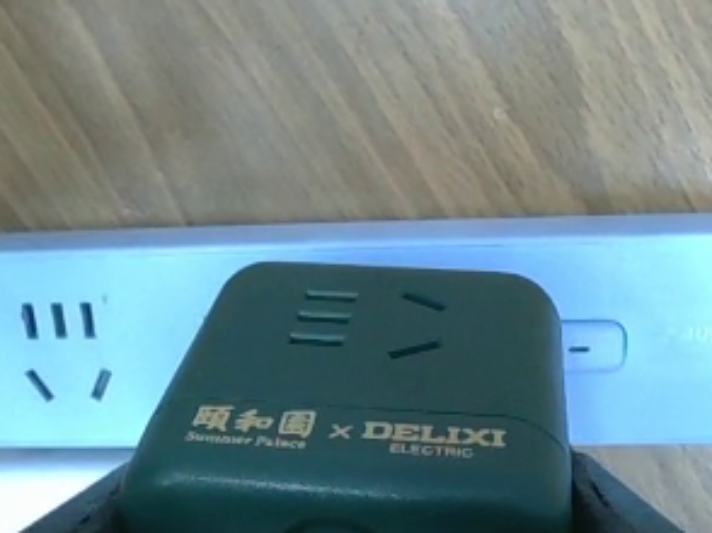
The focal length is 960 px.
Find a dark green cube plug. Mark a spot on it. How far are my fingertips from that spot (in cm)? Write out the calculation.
Where the fingertips would meet: pixel (358, 477), depth ≈ 14.9 cm
Dark green cube plug: pixel (352, 495), depth ≈ 11.4 cm
Forward = object depth − fingertip depth = 11.4 − 14.9 = -3.5 cm
Right of the fingertips ≈ 0.0 cm
Down from the fingertips ≈ -0.2 cm
Straight-line distance = √(forward² + right² + down²) = √((-3.5)² + 0.0² + (-0.2)²) = 3.5 cm
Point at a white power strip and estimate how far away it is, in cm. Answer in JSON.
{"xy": [52, 350], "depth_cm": 20.0}
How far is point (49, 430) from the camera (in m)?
0.206
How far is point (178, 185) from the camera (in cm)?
21.7
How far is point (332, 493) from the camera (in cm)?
11.4
